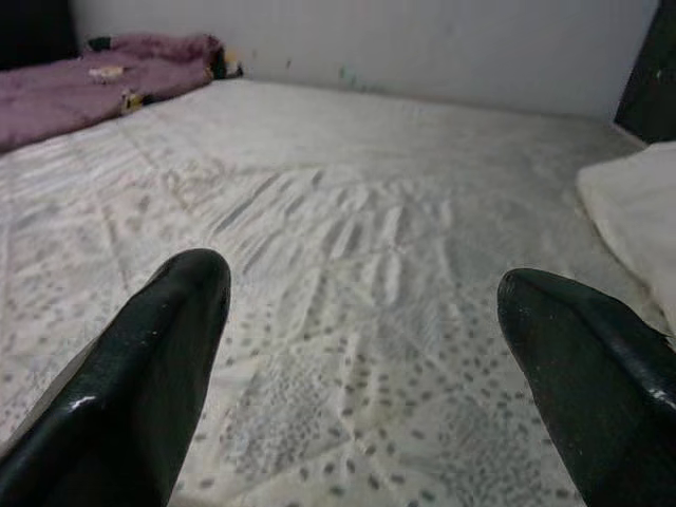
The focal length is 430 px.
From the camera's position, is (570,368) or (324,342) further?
(324,342)

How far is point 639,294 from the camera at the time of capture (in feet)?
1.54

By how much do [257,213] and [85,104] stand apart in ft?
1.99

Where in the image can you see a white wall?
[370,41]

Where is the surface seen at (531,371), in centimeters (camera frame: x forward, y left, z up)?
(8.8, -3.9, -2.4)

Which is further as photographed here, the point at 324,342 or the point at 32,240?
the point at 32,240

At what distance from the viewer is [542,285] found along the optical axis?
0.09m

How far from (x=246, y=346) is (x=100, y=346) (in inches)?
11.67

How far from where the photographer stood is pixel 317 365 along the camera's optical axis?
337mm

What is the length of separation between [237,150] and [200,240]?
34.1 centimetres

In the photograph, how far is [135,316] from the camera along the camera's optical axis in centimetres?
6.8

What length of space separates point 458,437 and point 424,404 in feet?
0.11

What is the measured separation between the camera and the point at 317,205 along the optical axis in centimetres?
60.4

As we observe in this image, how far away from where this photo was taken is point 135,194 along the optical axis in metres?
0.59

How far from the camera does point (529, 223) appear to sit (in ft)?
2.00

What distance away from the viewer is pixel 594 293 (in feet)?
0.26

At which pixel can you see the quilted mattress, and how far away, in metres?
[349,242], 0.515 metres

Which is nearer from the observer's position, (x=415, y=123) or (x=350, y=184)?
(x=350, y=184)

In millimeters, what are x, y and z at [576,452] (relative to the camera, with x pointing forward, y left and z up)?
(73, -41, -34)

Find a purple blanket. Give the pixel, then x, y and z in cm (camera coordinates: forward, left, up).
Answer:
(95, 85), at (106.5, 61.1, 42.1)
